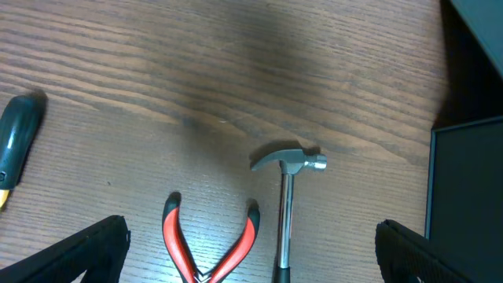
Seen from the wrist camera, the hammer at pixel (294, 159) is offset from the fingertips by 3.7 centimetres right.
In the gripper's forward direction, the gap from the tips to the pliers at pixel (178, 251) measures 7.8 centimetres.
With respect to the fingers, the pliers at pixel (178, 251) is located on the left.
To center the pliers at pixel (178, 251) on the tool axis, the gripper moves 6.0 centimetres left and 10.1 centimetres down.
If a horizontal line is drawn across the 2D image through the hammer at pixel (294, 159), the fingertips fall below it.
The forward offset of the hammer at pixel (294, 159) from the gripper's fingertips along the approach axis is 12.7 centimetres.
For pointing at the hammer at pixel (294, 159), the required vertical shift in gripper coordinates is down.
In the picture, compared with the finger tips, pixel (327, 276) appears lower.
